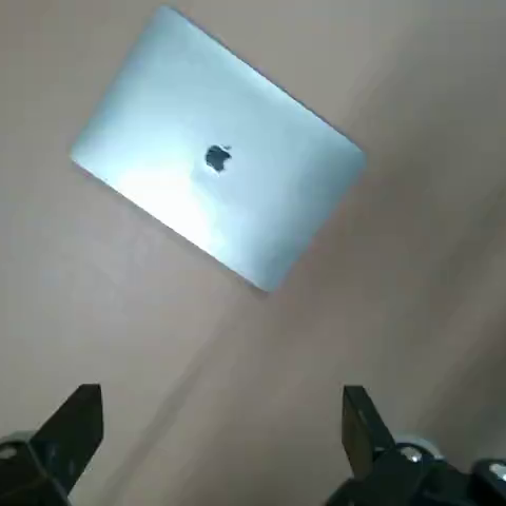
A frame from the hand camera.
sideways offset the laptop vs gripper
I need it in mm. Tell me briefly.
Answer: Best guess: 62 millimetres left.
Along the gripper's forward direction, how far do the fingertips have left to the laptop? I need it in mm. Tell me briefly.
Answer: Around 353 millimetres to go.
